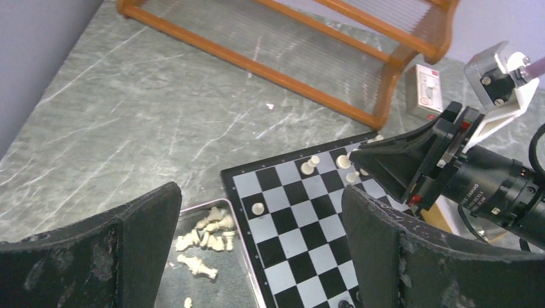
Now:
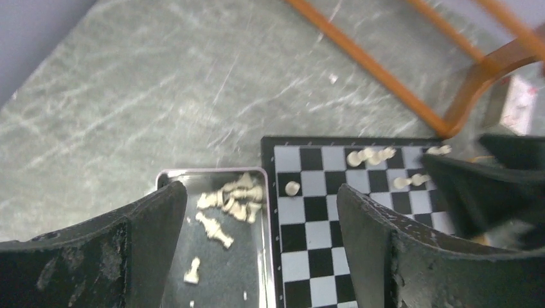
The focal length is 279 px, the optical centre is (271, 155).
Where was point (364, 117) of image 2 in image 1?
[306, 130]
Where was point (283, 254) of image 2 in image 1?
[266, 270]
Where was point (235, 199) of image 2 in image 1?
[209, 233]
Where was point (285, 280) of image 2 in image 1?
[274, 293]
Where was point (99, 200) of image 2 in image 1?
hidden
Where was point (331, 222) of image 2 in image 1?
[301, 228]
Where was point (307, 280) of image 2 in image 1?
[294, 287]
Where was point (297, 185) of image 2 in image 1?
[262, 205]
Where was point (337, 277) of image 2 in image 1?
[320, 276]
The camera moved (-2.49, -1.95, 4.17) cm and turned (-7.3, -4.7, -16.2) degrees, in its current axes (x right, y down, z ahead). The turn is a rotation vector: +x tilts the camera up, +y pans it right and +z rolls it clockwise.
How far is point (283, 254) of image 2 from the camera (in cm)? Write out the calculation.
In image 1: (266, 270)
Lens distortion: small
Corrected for the turn = (266, 270) rotated by (7.3, 4.7, 16.2) degrees = (263, 228)
Disparity in y = 228 - 254 = -26 px
Pixels from centre = 228 - 155 = 73 px
Depth = (focal length · move down - pixels from centre · move ahead) / disparity = (279 · (-1.95) - 73 · 4.17) / (-26) = (-544.05 - 304.41) / (-26) = -848.46 / (-26) = 32.6 cm
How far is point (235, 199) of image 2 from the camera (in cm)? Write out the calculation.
In image 1: (209, 233)
Lens distortion: small
Corrected for the turn = (209, 233) rotated by (7.3, 4.7, 16.2) degrees = (220, 179)
Disparity in y = 179 - 199 = -20 px
Pixels from centre = 179 - 155 = 24 px
Depth = (focal length · move down - pixels from centre · move ahead) / disparity = (279 · (-1.95) - 24 · 4.17) / (-20) = (-544.05 - 100.08) / (-20) = -644.13 / (-20) = 32.2 cm
